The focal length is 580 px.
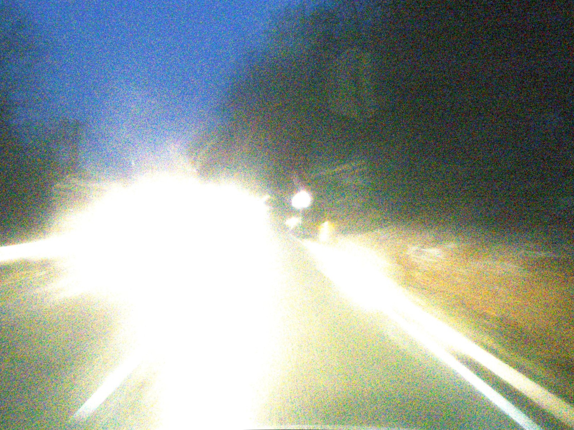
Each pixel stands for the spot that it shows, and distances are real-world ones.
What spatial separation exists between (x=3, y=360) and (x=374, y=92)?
912 inches

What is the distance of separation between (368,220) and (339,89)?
15.5 meters

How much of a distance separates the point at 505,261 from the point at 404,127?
14.7m

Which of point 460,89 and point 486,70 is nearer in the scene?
point 486,70

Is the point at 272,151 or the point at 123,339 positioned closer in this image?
the point at 123,339

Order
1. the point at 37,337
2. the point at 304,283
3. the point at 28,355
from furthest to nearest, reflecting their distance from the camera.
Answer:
the point at 304,283
the point at 37,337
the point at 28,355

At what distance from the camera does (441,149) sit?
2621 cm

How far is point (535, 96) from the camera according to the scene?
17.5 m

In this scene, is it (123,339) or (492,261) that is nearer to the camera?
(123,339)

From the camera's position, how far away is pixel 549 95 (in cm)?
1465

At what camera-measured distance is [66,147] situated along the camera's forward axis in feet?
94.9

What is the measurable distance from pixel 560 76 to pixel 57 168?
13701 millimetres

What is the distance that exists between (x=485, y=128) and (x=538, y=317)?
1411cm

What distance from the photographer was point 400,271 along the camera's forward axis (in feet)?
47.0

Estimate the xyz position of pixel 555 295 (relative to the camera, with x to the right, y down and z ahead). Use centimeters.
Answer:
(353, 101, 761)

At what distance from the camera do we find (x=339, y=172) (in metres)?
51.7

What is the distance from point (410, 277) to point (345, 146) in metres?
40.1

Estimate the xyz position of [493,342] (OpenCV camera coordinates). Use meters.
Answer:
(2.30, 1.36, 6.46)

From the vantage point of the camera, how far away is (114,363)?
613 cm

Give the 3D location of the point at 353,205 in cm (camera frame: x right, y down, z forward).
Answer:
(613, -88, 5330)

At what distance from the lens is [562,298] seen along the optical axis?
739cm

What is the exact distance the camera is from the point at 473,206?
18.3 metres

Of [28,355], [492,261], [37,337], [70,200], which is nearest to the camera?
[28,355]
